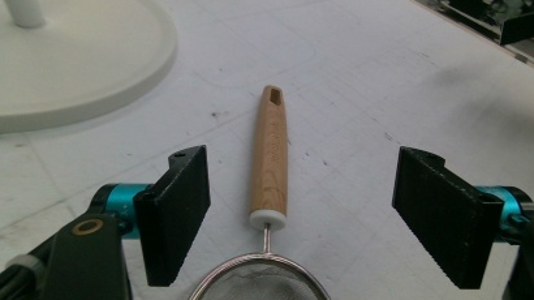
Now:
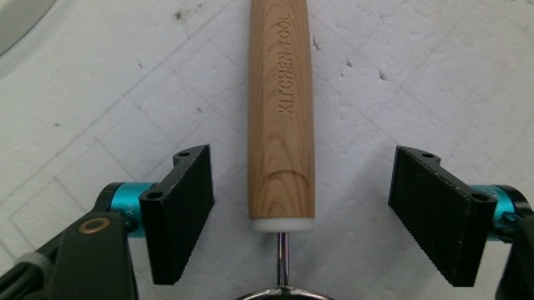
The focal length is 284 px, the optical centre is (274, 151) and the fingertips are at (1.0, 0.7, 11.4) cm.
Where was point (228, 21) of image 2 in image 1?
[242, 122]
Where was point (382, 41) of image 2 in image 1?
[325, 146]
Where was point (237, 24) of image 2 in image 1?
[247, 124]
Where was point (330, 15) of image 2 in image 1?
[298, 129]
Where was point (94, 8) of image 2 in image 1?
[165, 102]
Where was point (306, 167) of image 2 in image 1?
[284, 189]
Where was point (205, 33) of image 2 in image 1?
[228, 125]
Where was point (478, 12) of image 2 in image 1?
[374, 143]
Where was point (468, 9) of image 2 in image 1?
[369, 141]
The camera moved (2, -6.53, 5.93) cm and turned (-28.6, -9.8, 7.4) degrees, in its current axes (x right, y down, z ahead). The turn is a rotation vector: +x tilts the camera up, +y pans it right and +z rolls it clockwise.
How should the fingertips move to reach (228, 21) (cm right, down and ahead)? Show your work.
Match in image 1: (242, 122)
Lens distortion: small
Corrected for the turn = (242, 122) rotated by (28.6, 9.8, -7.4) degrees = (275, -40)
Parallax in y = -40 - 21 = -61 px
Pixels from centre = -40 - 151 = -191 px
Depth = (focal length × move down - pixels from centre × move ahead) / parallax = (284 × (-6.53) - (-191) × 5.93) / (-61) = (-1854.52 - (-1132.63)) / (-61) = -721.89 / (-61) = 11.8 cm
Right of the camera = (x - centre x) × depth / focal length = (228 - 274) × 11.8 / 284 = -1.9 cm
Down from the camera = (y - centre y) × depth / focal length = (21 - 151) × 11.8 / 284 = -5.4 cm
Offset = (right, down, depth) - fingertips = (-1.9, -5.4, 11.8) - (1.0, 0.7, 11.4) = (-2.9, -6.1, 0.4) cm
Is that point where the fingertips would close? no
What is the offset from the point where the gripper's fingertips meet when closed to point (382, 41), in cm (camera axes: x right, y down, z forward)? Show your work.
Match in image 1: (325, 146)
Lens distortion: small
Corrected for the turn = (325, 146) rotated by (28.6, 9.8, -7.4) degrees = (379, -27)
Parallax in y = -27 - 41 = -68 px
Pixels from centre = -27 - 151 = -178 px
Depth = (focal length × move down - pixels from centre × move ahead) / parallax = (284 × (-6.53) - (-178) × 5.93) / (-68) = (-1854.52 - (-1055.54)) / (-68) = -798.98 / (-68) = 11.7 cm
Right of the camera = (x - centre x) × depth / focal length = (382 - 274) × 11.7 / 284 = 4.4 cm
Down from the camera = (y - centre y) × depth / focal length = (41 - 151) × 11.7 / 284 = -4.5 cm
Offset = (right, down, depth) - fingertips = (4.4, -4.5, 11.7) - (1.0, 0.7, 11.4) = (3.4, -5.2, 0.3) cm
Is that point where the fingertips would close? no
